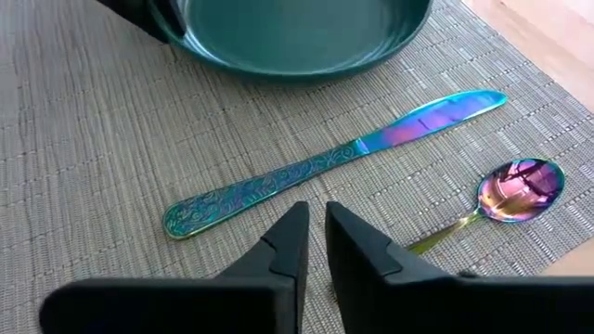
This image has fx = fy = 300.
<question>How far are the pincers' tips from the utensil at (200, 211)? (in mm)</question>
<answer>82 mm, roughly.</answer>
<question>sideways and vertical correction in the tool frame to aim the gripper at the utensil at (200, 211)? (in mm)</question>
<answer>Shift 62 mm to the left and 24 mm down.</answer>
